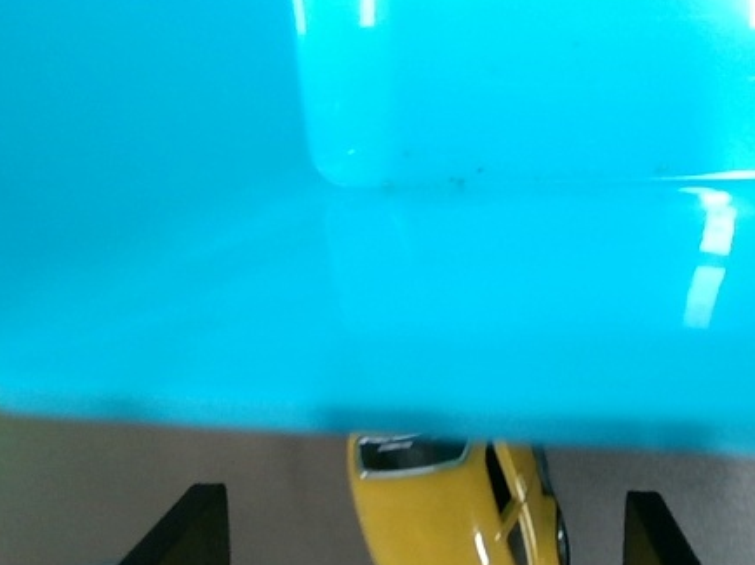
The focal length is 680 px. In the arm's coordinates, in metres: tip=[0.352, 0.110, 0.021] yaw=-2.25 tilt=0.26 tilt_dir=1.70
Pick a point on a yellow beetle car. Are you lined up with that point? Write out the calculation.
Yellow beetle car: at (461, 525)
Where the gripper would land: (427, 528)
Gap right in the picture: about 0.010 m
Gap up in the picture: about 0.005 m
Picture right, in the arm's axes = (cos(yaw), sin(yaw)) = (cos(-2.25), sin(-2.25)) = (-0.628, -0.778)
Picture up, in the arm's axes = (-sin(yaw), cos(yaw)) = (0.778, -0.628)
Move = gap right * picture right + gap up * picture up = 0.010 * (-0.628, -0.778) + 0.005 * (0.778, -0.628) = (-0.002, -0.011) m
Goal = tip + move = (0.352, 0.110) + (-0.002, -0.011) = (0.350, 0.099) m
Length of the move = sqrt((-0.002)^2 + (-0.011)^2) = 0.011 m
Lined up (within 0.02 m)? 0.011 < 0.02, so yes
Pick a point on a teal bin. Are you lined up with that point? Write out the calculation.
Teal bin: at (625, 145)
Where the gripper would land: (427, 528)
Gap right in the picture: about 0.045 m
Gap up in the picture: about 0.089 m
Picture right, in the arm's axes = (cos(yaw), sin(yaw)) = (cos(-2.25), sin(-2.25)) = (-0.628, -0.778)
Picture up, in the arm's axes = (-sin(yaw), cos(yaw)) = (0.778, -0.628)
Move = gap right * picture right + gap up * picture up = 0.045 * (-0.628, -0.778) + 0.089 * (0.778, -0.628) = (0.041, -0.091) m
Goal = tip + move = (0.352, 0.110) + (0.041, -0.091) = (0.393, 0.019) m
Length of the move = sqrt(0.041^2 + (-0.091)^2) = 0.100 m
Lined up (within 0.02 m)? 0.100 >= 0.02, so no
